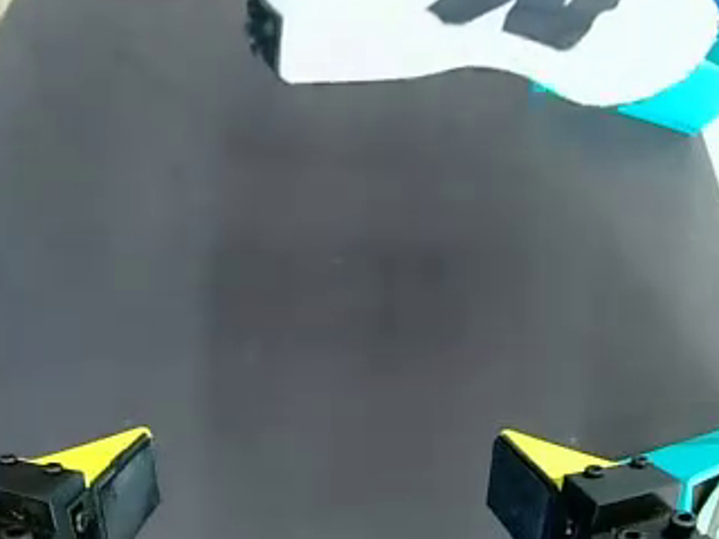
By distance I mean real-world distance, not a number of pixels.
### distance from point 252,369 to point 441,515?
About 199 millimetres.

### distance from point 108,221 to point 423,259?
About 276 millimetres.

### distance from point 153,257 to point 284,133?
About 162 millimetres.

